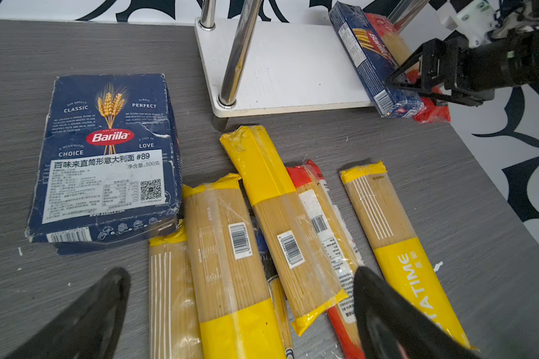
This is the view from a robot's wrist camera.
Which way to the wide navy Barilla box seen at (108,195) from the tool tip, left or right?
Pretty sure it's left.
Tell me how much farther the gripper must advance to line up with the wide navy Barilla box seen at (108,195).
14.2 cm or so.
